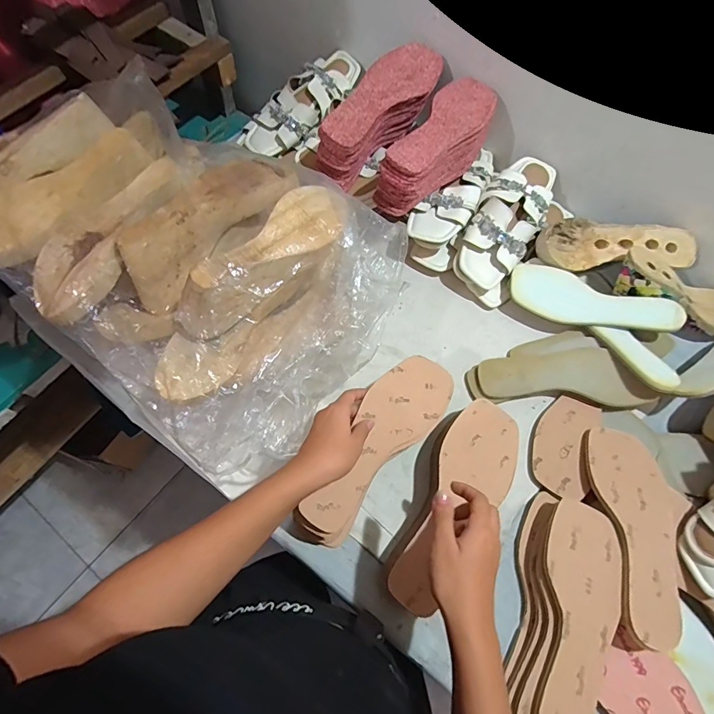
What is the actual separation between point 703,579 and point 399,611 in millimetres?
339

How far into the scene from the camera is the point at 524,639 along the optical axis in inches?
18.29

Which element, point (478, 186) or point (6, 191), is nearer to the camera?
point (6, 191)

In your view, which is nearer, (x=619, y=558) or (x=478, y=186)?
(x=619, y=558)

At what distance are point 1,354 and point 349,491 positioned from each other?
714mm

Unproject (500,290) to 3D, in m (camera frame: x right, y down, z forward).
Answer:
(0.225, -0.105, 0.657)

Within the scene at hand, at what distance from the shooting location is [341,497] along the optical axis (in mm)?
465

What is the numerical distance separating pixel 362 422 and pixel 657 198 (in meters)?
0.586

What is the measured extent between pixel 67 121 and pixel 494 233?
0.567m

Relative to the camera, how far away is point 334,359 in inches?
18.82

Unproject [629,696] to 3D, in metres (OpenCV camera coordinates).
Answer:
(0.287, 0.357, 0.441)

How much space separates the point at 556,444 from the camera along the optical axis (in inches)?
21.87

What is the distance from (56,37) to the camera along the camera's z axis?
2.495 ft

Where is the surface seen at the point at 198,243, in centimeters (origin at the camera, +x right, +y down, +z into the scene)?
(-17.4, -12.4, 45.9)

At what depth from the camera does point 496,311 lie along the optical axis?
0.655 meters

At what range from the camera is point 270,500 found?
0.384m

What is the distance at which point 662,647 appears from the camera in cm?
42.4

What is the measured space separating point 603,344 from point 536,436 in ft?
0.563

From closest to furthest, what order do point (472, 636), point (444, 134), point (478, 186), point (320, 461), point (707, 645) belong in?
point (472, 636)
point (320, 461)
point (707, 645)
point (444, 134)
point (478, 186)

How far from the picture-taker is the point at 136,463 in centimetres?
122.0

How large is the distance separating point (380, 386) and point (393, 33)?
61.2 cm

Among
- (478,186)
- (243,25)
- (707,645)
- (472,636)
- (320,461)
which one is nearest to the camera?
(472,636)

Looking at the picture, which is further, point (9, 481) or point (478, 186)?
point (9, 481)
